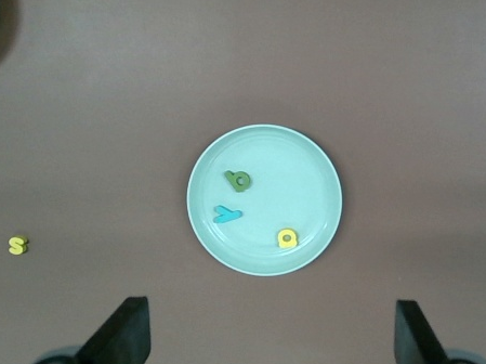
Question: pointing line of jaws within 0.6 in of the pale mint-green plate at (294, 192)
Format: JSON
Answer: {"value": false}

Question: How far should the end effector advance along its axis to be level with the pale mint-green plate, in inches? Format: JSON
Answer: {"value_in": 15.3}

